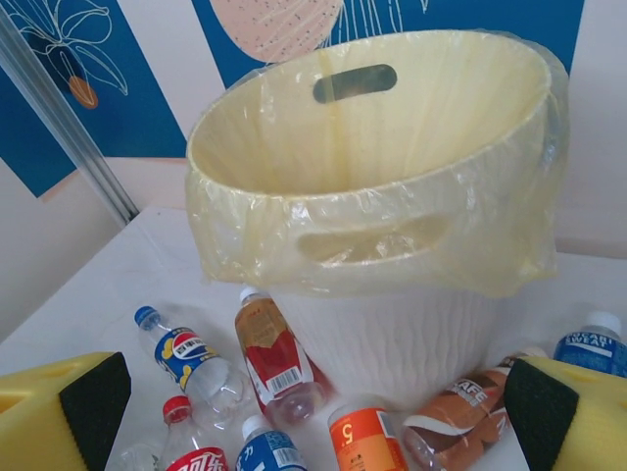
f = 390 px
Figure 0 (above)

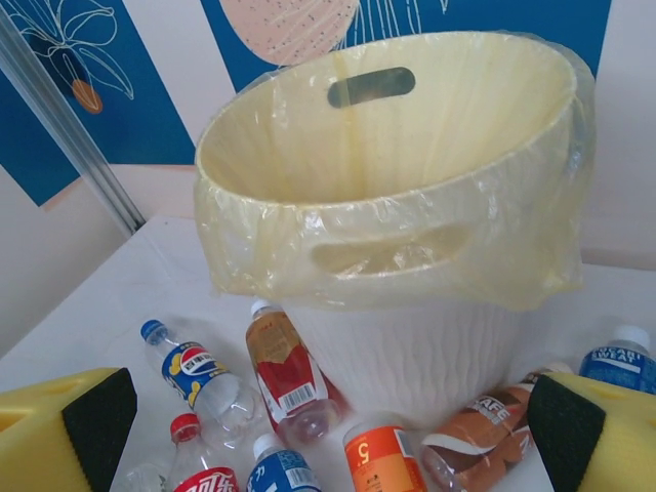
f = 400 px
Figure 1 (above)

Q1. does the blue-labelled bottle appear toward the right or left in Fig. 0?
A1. left

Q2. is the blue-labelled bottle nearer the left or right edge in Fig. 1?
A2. left

